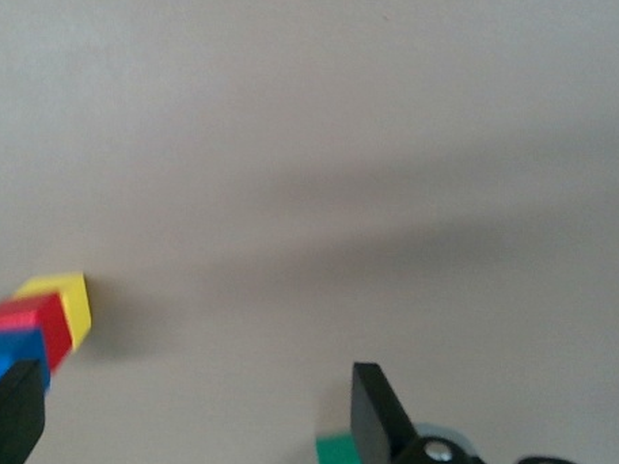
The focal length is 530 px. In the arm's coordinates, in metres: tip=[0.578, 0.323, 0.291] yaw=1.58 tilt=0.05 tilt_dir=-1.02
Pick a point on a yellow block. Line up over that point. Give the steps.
Yellow block: pixel (69, 285)
Where the gripper would land: (235, 207)
Gap right in the image ≈ -0.142 m
Gap up in the image ≈ -0.063 m
Image right, in the arm's axes = (cos(yaw), sin(yaw)) = (cos(1.58), sin(1.58)) = (-0.009, 1.000)
Image up, in the arm's axes = (-sin(yaw), cos(yaw)) = (-1.000, -0.009)
Move = gap right × image right + gap up × image up = -0.142 × (-0.009, 1.000) + (-0.063) × (-1.000, -0.009) = (0.064, -0.141) m
Target = tip + move = (0.578, 0.323) + (0.064, -0.141) = (0.642, 0.182) m
Length of the move = √(0.064² + (-0.141)²) = 0.155 m
Lined up before moving (within 0.02 m)? 0.155 ≥ 0.02, so no
